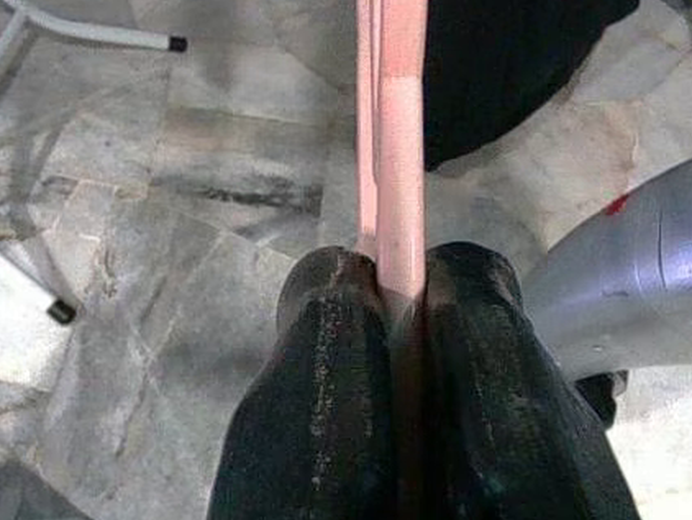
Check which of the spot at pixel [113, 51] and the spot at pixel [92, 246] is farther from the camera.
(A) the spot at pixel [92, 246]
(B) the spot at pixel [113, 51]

B

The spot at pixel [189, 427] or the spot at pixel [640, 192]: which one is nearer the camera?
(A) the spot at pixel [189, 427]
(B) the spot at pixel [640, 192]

B

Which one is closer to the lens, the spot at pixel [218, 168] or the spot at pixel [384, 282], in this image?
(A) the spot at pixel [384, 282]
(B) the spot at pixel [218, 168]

A

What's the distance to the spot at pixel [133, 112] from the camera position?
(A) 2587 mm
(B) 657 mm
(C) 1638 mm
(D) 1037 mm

D

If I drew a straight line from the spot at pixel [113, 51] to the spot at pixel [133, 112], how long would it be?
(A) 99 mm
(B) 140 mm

B

